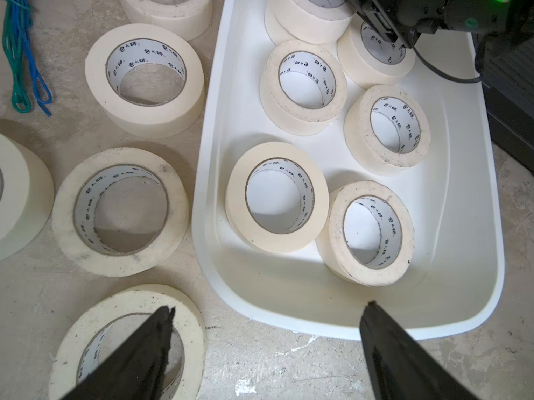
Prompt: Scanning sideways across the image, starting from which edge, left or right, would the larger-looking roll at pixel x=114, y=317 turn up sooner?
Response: left

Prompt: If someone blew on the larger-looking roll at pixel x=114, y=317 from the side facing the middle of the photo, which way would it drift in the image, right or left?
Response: left

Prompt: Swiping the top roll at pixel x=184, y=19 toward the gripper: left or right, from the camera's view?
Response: right

